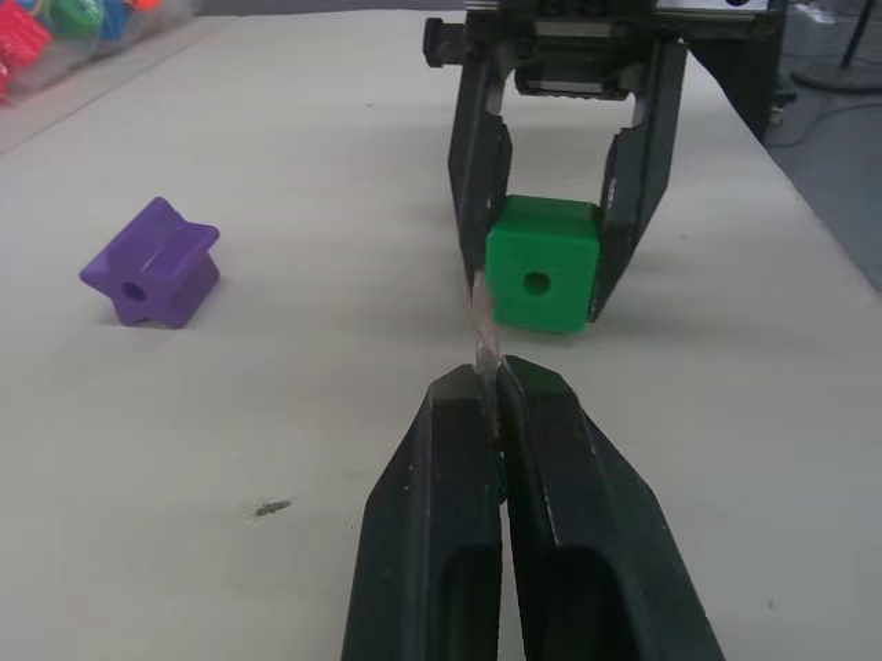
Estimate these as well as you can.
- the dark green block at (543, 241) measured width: 28 millimeters.
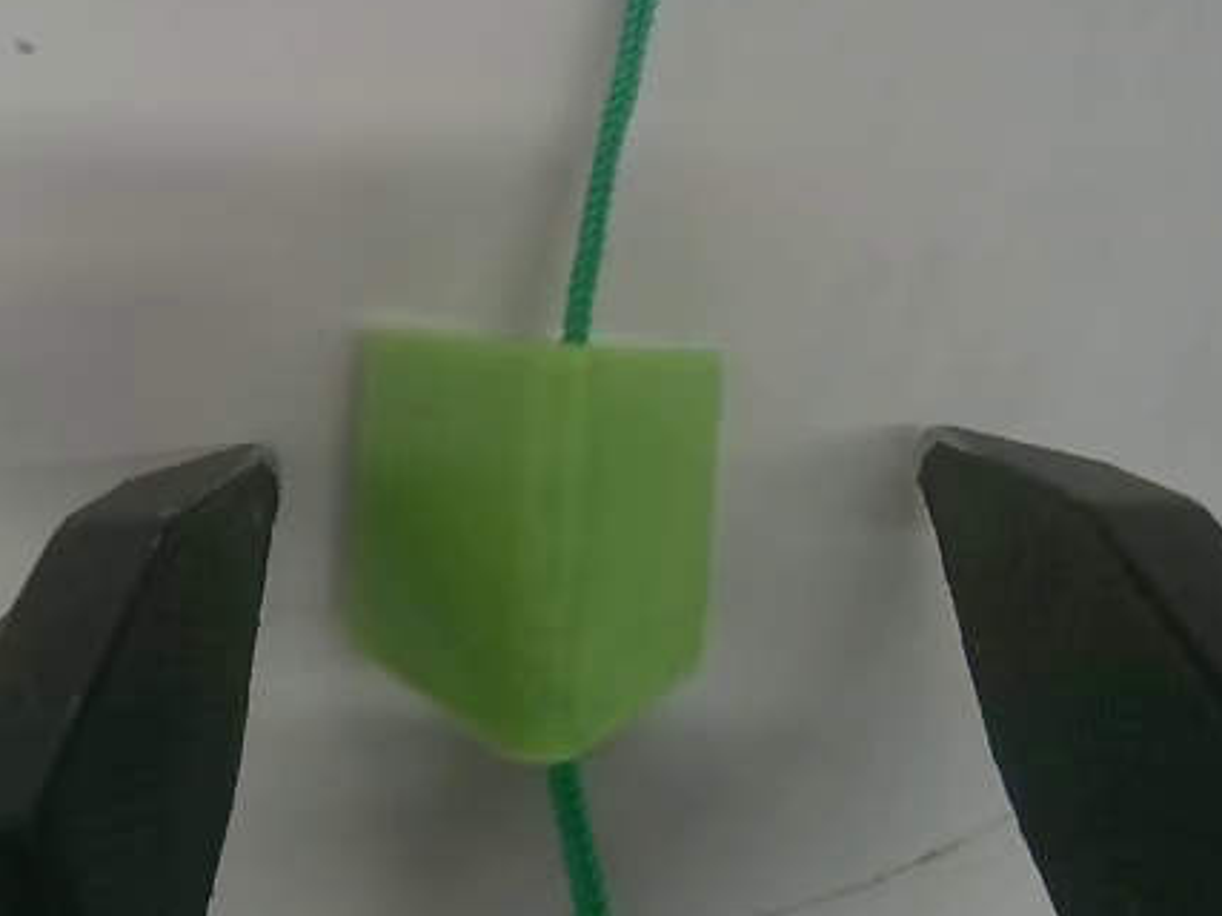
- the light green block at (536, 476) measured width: 32 millimeters.
